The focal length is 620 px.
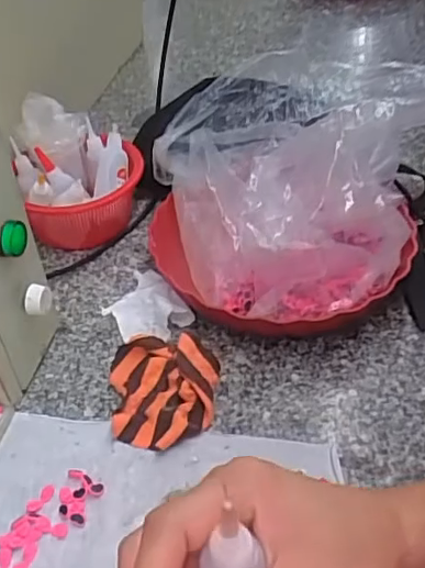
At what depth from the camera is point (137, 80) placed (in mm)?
1005

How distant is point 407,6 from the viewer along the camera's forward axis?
1152 millimetres

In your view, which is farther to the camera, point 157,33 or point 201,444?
point 157,33

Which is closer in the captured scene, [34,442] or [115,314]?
[34,442]

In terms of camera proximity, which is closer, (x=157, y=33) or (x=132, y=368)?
(x=132, y=368)

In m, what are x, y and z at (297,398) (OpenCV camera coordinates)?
(0.069, 0.095, 0.521)

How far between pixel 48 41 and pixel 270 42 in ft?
1.931

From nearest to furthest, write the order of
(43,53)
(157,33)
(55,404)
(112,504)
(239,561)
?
(239,561)
(112,504)
(55,404)
(157,33)
(43,53)

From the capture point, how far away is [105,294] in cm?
62.1

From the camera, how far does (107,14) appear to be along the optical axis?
1387 millimetres

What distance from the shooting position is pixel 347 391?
1.718 ft

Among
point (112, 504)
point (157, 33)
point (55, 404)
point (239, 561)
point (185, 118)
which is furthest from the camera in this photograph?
point (157, 33)

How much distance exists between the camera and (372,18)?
113.6 cm

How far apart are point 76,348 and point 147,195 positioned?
23.8 centimetres

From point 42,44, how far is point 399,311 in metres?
1.151

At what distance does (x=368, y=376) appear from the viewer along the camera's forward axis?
535 millimetres

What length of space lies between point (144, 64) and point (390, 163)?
1.890 ft

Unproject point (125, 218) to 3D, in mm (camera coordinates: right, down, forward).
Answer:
(-95, -71, 675)

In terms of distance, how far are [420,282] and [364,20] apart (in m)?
0.690

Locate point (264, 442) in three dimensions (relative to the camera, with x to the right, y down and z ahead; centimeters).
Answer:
(4.0, 12.4, 48.8)

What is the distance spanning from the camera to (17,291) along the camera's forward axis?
0.515 metres

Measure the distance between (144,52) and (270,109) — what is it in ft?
1.521

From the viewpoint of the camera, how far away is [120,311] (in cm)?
59.4
